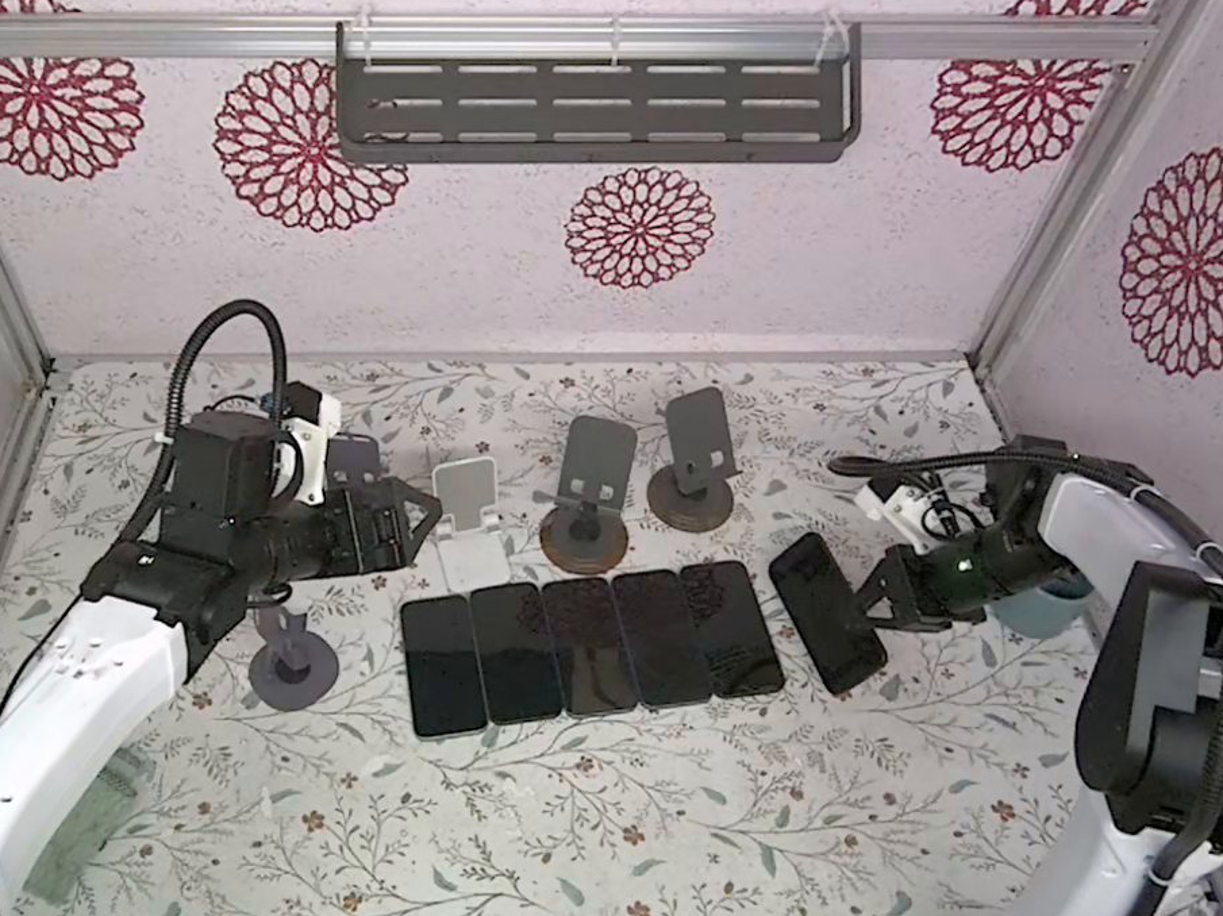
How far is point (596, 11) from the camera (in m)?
0.945
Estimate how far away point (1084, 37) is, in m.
0.957
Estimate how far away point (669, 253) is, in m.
1.183
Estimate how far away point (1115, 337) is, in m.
1.046
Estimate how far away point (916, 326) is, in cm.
125.0
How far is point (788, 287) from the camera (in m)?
1.216
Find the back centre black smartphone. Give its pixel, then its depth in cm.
(453, 701), 94.8 cm
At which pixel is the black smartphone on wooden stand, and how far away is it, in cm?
(515, 642), 99.5 cm
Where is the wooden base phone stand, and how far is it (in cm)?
(585, 532), 106.1 cm
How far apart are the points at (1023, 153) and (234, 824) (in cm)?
104.8
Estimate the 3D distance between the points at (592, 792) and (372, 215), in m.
0.652
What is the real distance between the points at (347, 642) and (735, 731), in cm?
38.0
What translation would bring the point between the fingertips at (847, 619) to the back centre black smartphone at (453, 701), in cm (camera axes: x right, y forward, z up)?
-36.7, 1.3, -8.0
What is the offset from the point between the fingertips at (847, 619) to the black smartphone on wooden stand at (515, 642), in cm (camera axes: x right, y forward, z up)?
-30.6, 6.0, -3.2
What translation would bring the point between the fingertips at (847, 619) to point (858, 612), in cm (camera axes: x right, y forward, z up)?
0.5, -1.2, 0.8
